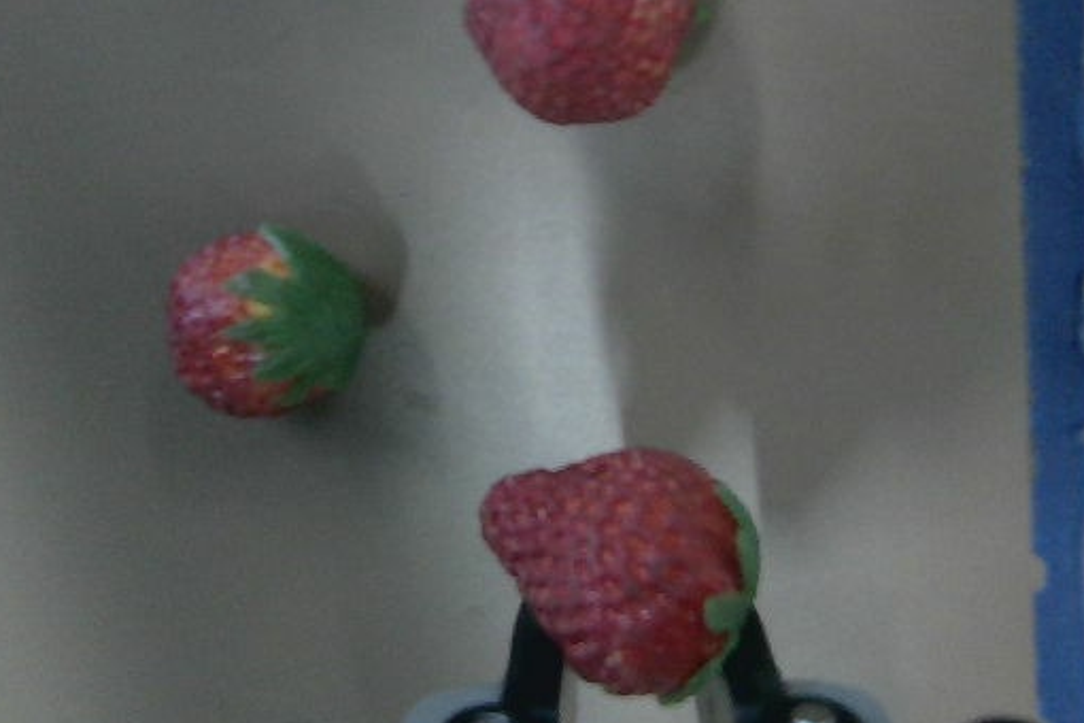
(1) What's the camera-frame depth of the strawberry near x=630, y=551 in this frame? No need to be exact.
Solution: Approximately 5 inches
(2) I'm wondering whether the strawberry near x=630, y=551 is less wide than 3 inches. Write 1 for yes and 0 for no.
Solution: 1
